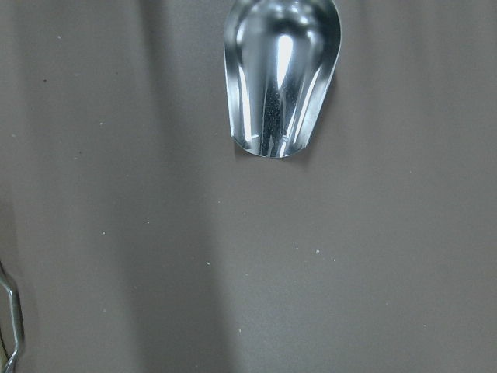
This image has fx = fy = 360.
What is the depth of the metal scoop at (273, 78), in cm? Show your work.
True size ≈ 8.8 cm
Endpoints: (226, 78), (331, 78)
Size in the image = 331 - 226 = 105 px
Depth = focal length * true size / size in the image = 360 * 8.8 / 105 = 30.2 cm
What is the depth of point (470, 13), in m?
0.323
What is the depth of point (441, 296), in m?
0.326
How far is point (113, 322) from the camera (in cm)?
33.6
